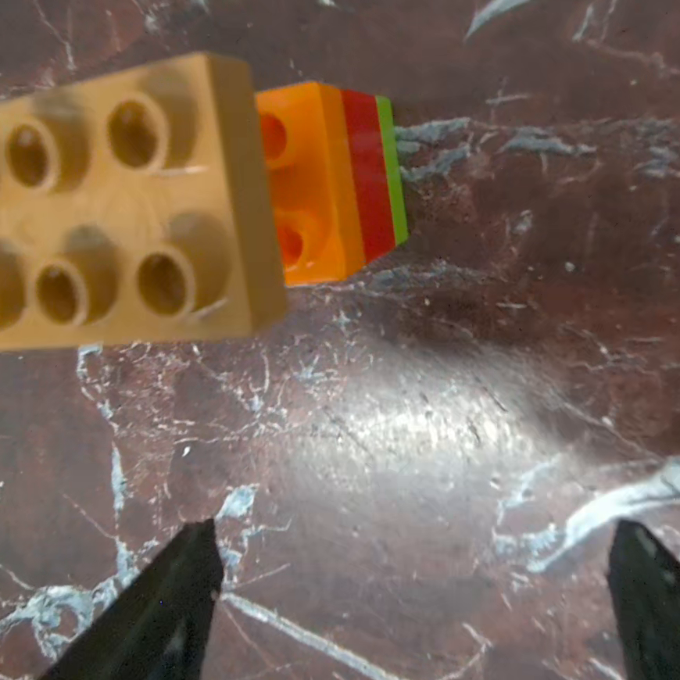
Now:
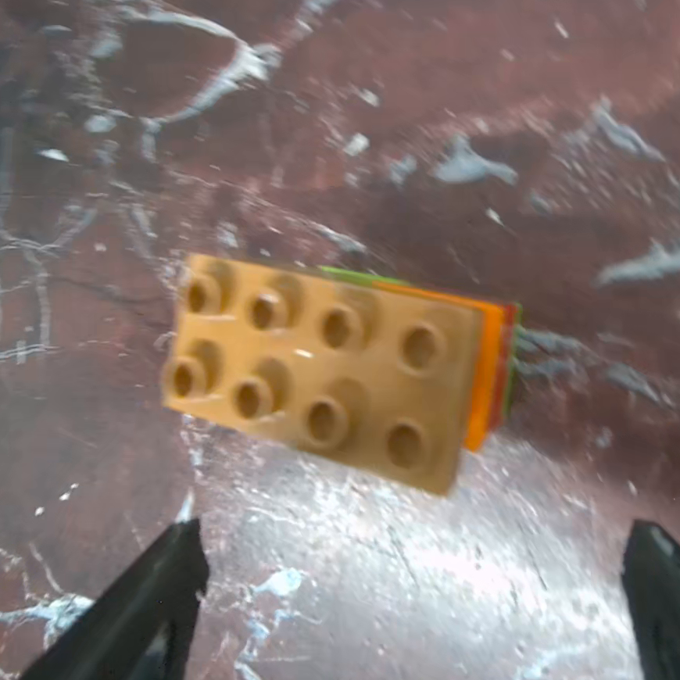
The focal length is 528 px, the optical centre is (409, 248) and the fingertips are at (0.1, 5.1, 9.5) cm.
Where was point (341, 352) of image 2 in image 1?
[50, 188]
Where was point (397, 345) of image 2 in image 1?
[110, 143]
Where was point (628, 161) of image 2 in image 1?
out of view
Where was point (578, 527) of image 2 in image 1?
[520, 332]
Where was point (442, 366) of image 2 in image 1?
[174, 146]
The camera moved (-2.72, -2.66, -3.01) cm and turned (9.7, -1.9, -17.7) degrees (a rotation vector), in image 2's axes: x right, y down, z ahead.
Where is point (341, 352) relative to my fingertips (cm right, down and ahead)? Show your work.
In image 1: (50, 188)
Lens distortion: small
Corrected for the turn = (50, 188) rotated by (-9.7, 1.9, 17.7) degrees = (102, 177)
Shift in x = 102 − 341 = -239 px
Pixels from centre = 102 − 409 = -307 px
Depth = (focal length × move right − pixels from centre × move ahead) ÷ shift = (528 × (-2.72) − (-307) × (-3.01)) ÷ (-239) = (-1436.16 − 924.07) ÷ (-239) = -2360.23 ÷ (-239) = 9.9 cm
Right of the camera = (x − centre x) × depth ÷ focal length = (341 − 409) × 9.9 ÷ 528 = -1.3 cm
Down from the camera = (y − centre y) × depth ÷ focal length = (352 − 248) × 9.9 ÷ 528 = 2.0 cm
Offset = (right, down, depth) − fingertips = (-1.3, 2.0, 9.9) − (0.1, 5.1, 9.5) = (-1.4, -3.1, 0.4) cm
If I closed now, would that point be between the fingertips? no
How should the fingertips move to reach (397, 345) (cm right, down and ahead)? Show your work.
In image 1: (110, 143)
Lens distortion: small
Corrected for the turn = (110, 143) rotated by (-9.7, 1.9, 17.7) degrees = (172, 155)
Shift in x = 172 − 397 = -225 px
Pixels from centre = 172 − 409 = -237 px
Depth = (focal length × move right − pixels from centre × move ahead) ÷ shift = (528 × (-2.72) − (-237) × (-3.01)) ÷ (-225) = (-1436.16 − 713.37) ÷ (-225) = -2149.53 ÷ (-225) = 9.6 cm
Right of the camera ≈ -0.2 cm
Down from the camera ≈ 1.6 cm
Offset = (right, down, depth) − fingertips = (-0.2, 1.6, 9.6) − (0.1, 5.1, 9.5) = (-0.3, -3.5, 0.1) cm
If I closed now, would that point be between the fingertips? no
